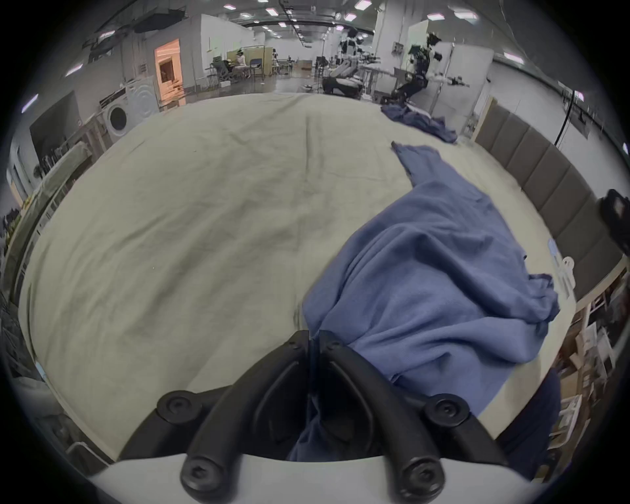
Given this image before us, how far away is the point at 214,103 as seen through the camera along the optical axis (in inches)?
20.50

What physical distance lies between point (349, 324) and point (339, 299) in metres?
0.021

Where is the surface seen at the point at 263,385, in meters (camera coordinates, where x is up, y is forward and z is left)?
(-0.054, 0.062, 0.021)

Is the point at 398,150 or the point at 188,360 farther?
the point at 398,150

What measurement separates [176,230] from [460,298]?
295mm

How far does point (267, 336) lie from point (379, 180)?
243 millimetres

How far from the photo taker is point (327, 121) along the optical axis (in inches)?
15.15

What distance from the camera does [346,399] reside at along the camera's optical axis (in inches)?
2.55

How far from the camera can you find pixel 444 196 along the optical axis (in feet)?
0.757

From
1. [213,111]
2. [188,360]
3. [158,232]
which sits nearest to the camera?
[188,360]

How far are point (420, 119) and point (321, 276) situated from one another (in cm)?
75.1

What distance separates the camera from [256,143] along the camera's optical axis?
27.8cm

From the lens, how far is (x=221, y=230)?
16.7 cm

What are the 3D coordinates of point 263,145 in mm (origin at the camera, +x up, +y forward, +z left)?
(183, 275, 87)

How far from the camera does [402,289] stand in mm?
142

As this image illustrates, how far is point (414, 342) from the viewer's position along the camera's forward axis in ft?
0.374

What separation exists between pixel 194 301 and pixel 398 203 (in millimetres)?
231

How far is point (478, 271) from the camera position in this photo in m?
0.154

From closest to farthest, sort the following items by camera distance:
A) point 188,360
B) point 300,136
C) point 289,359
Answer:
1. point 289,359
2. point 188,360
3. point 300,136

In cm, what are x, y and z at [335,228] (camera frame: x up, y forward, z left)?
(2.4, 18.4, -2.1)

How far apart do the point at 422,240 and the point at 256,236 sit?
15.8 cm

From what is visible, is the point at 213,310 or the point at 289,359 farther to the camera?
the point at 213,310

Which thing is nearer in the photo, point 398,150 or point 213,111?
point 398,150
